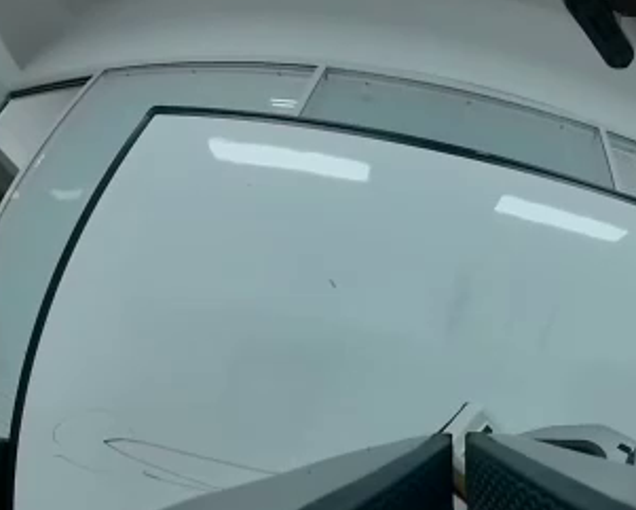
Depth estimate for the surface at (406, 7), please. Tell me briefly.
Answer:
Depth: 51.2 inches.
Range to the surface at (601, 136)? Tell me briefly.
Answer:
That's 33.0 inches.
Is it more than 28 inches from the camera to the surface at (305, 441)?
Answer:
no
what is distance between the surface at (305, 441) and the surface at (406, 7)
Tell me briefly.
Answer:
About 67.6 inches.
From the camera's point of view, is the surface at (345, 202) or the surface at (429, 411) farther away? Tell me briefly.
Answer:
Farther: the surface at (345, 202)
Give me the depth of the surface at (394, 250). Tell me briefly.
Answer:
Roughly 15.8 inches.
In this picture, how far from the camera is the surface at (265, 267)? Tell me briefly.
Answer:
Somewhere near 16.4 inches.
